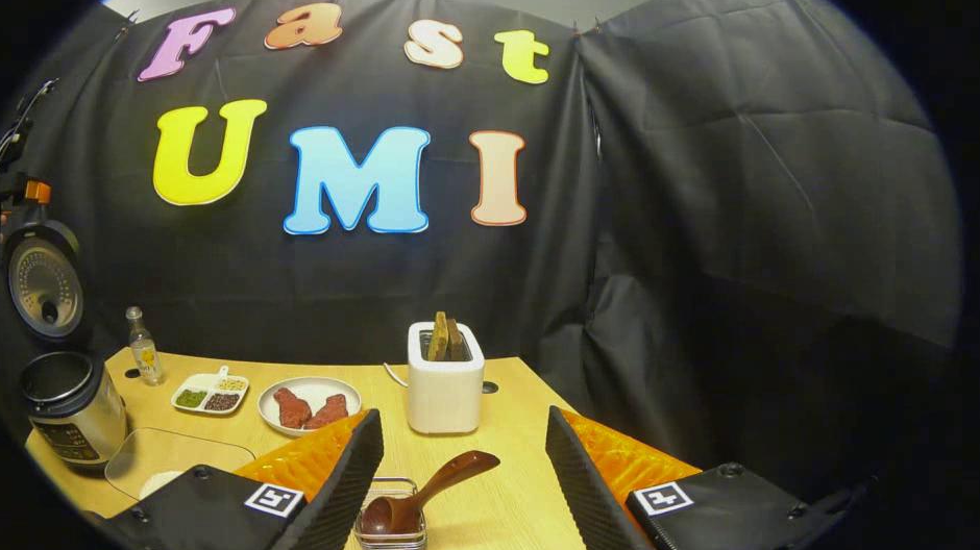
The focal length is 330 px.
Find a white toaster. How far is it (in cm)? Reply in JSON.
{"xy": [445, 384], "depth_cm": 46.9}
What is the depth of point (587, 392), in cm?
84.0
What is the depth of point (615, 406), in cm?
75.7
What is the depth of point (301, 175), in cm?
71.7
